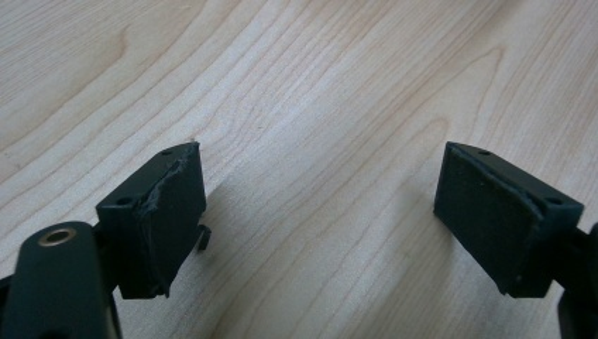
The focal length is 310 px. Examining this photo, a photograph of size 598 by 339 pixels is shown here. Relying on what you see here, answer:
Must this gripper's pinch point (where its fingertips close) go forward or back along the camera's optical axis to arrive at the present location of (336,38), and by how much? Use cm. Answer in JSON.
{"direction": "forward", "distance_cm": 2.0}

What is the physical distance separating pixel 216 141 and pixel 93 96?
0.06 meters

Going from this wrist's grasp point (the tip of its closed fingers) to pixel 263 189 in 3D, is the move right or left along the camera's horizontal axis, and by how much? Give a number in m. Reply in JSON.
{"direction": "left", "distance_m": 0.022}

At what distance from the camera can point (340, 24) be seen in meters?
0.14

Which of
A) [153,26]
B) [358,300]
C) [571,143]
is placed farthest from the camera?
[153,26]

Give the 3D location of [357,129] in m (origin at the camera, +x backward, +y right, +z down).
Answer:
(-0.113, 0.022, -0.015)

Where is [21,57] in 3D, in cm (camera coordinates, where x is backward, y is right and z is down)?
(-12.8, -11.6, -4.7)

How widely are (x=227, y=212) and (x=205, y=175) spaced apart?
16 mm

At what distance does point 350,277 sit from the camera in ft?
0.30

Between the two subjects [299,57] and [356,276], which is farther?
[299,57]

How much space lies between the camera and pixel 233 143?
0.11 m

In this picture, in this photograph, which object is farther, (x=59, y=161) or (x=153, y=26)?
(x=153, y=26)

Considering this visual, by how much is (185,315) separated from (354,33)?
0.414 feet

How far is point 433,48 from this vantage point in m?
0.13

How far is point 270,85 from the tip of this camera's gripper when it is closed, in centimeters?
4.6

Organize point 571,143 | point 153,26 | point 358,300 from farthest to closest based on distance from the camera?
point 153,26 → point 571,143 → point 358,300

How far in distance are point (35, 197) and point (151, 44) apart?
7.4 centimetres

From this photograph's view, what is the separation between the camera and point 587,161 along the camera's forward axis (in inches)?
4.26

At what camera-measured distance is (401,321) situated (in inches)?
3.41

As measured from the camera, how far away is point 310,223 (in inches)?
3.89

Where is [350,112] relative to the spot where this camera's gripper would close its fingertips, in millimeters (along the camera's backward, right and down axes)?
(-4, 9, -28)

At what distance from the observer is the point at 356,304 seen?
0.09 metres

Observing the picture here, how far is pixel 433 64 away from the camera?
0.417 feet

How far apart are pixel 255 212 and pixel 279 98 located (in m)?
0.05

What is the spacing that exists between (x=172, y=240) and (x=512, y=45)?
6.06 inches

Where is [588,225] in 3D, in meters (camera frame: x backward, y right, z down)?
(-0.098, 0.095, 0.018)
